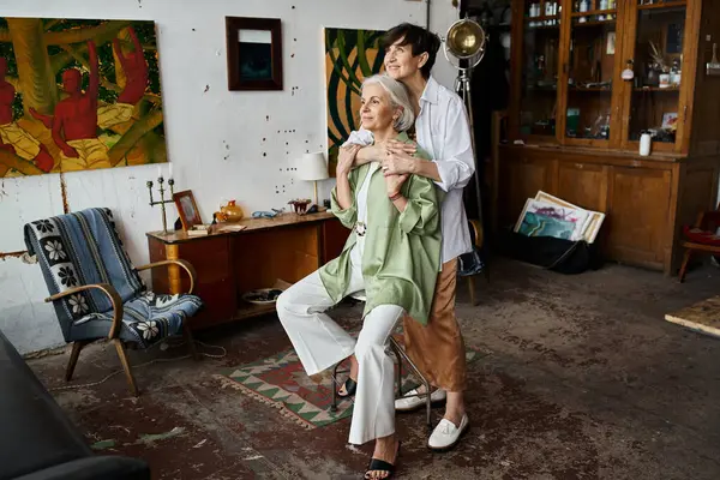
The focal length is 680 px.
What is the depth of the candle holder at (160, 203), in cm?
435.2
